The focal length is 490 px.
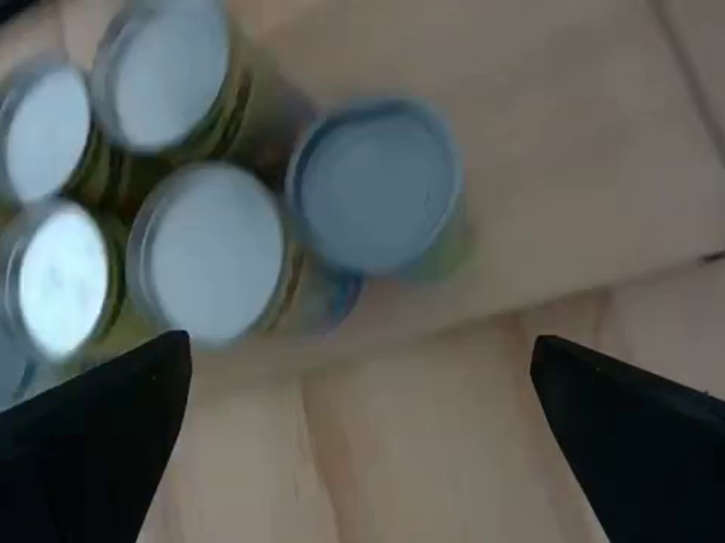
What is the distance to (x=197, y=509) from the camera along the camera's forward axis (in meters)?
0.33

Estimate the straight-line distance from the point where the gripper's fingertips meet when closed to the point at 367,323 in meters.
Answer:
0.16

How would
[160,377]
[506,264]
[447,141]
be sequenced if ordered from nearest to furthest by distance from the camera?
[160,377] → [447,141] → [506,264]

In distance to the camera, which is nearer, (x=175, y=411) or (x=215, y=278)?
(x=175, y=411)

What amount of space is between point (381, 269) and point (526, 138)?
0.459 feet

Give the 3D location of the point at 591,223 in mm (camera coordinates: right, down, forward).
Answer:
(122, -25, 269)

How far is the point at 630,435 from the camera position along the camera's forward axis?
0.08 metres

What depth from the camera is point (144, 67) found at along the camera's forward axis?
0.670 ft

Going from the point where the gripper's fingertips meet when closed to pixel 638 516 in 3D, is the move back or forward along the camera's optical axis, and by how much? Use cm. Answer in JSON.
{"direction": "back", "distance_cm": 2.9}

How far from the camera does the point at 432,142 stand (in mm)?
185

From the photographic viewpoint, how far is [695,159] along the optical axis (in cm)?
27.2

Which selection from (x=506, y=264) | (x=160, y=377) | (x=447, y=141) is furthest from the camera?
(x=506, y=264)

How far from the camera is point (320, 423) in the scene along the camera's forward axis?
315mm

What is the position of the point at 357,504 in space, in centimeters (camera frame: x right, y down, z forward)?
(-0.4, 14.5, 30.1)

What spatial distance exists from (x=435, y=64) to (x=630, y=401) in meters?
0.24

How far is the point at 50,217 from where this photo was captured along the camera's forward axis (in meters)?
0.21

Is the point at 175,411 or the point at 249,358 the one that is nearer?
the point at 175,411

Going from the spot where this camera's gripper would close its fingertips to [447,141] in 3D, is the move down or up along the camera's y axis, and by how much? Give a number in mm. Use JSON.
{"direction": "up", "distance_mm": 69}

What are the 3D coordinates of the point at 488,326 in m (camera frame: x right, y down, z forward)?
(0.074, 0.033, 0.294)

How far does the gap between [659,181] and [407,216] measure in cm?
17.2

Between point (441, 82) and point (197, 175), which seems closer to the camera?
point (197, 175)

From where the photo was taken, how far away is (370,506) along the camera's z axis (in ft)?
0.98

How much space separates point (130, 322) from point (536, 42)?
26.2cm

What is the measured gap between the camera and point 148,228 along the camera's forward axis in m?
0.20

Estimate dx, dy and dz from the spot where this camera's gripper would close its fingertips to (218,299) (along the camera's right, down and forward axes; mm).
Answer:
(-60, -9, 80)

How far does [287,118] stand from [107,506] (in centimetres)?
20.7

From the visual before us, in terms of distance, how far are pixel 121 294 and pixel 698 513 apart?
199 millimetres
